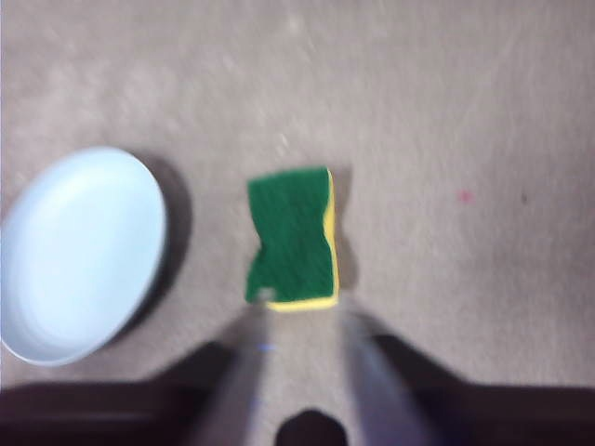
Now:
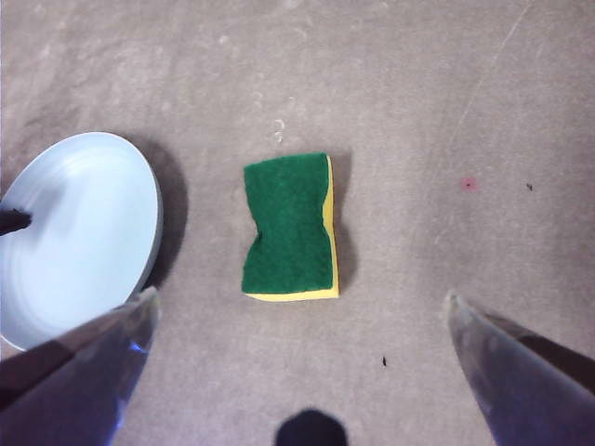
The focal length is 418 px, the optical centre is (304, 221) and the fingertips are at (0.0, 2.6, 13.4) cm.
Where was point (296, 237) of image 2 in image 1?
[298, 248]
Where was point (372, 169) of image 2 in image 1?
[372, 182]
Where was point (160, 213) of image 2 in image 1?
[164, 226]
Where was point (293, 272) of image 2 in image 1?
[295, 282]
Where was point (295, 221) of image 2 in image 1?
[297, 234]
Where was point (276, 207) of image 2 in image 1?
[279, 221]
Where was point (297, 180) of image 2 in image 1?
[298, 195]
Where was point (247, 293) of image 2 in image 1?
[250, 302]
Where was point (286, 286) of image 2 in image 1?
[288, 295]
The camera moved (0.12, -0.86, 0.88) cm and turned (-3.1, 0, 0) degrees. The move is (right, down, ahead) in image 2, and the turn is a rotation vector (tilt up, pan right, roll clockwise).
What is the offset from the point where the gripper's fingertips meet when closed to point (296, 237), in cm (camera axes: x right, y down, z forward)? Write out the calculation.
In image 1: (298, 248)
Lens distortion: small
Without the rotation = (298, 248) rotated by (3.1, 0, 0) degrees = (298, 225)
Disparity in y = 225 - 237 = -12 px
Pixels from centre = 225 - 221 = 4 px
Depth = (focal length * move down - pixels from centre * move ahead) / disparity = (418 * (-0.86) - 4 * 0.88) / (-12) = (-359.48 - 3.52) / (-12) = -363 / (-12) = 30.2 cm
Right of the camera = (x - centre x) * depth / focal length = (296 - 304) * 30.2 / 418 = -0.6 cm
Down from the camera = (y - centre y) * depth / focal length = (237 - 221) * 30.2 / 418 = 1.2 cm
From the fingertips = (right, down, depth) - fingertips = (-0.6, 1.2, 30.2) - (0.0, 2.6, 13.4) = (-0.6, -1.4, 16.8) cm
Would closing now pinch that exact spot? no
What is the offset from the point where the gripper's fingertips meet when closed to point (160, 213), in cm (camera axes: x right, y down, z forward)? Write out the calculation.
In image 1: (164, 226)
Lens distortion: small, but the parallax is too slight for a reliable depth
Depth ≈ 34.9 cm
Right of the camera = (x - centre x) * depth / focal length = (160 - 304) * 34.9 / 418 = -12.0 cm
Down from the camera = (y - centre y) * depth / focal length = (213 - 221) * 34.9 / 418 = -0.7 cm
From the fingertips = (right, down, depth) - fingertips = (-12.0, -0.7, 34.9) - (0.0, 2.6, 13.4) = (-12.0, -3.3, 21.5) cm
Would closing now pinch that exact spot? no
